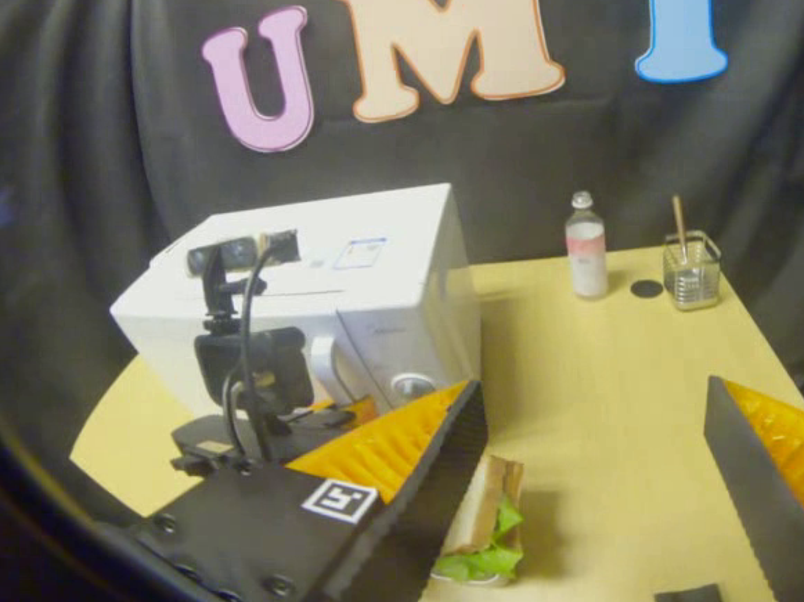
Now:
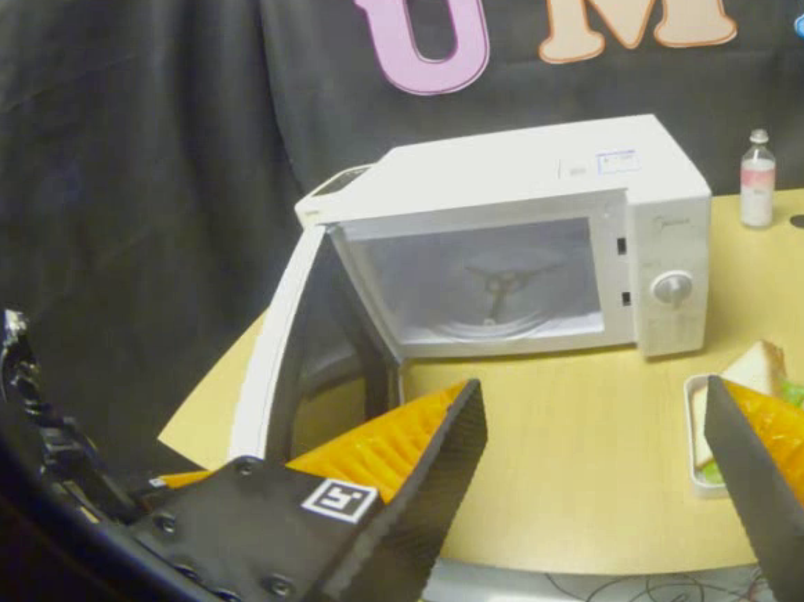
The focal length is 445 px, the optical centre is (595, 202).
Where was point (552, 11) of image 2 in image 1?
[364, 66]
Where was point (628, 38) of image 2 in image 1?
[443, 92]
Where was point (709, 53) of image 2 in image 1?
[535, 103]
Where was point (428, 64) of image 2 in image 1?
[263, 120]
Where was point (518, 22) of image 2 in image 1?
[332, 79]
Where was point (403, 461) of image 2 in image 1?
on the gripper
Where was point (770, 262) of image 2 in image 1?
[588, 340]
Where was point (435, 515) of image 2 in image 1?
on the gripper
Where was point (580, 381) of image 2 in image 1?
hidden
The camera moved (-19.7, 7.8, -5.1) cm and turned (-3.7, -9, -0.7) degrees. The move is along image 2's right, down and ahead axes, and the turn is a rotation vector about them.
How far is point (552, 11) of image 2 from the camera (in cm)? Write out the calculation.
Same point in image 1: (364, 66)
Lens distortion: too large to triangulate
Depth by eye ≈ 71.8 cm
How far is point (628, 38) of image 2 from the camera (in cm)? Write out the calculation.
Same point in image 1: (443, 92)
Lens distortion: too large to triangulate
Depth by eye ≈ 73.7 cm
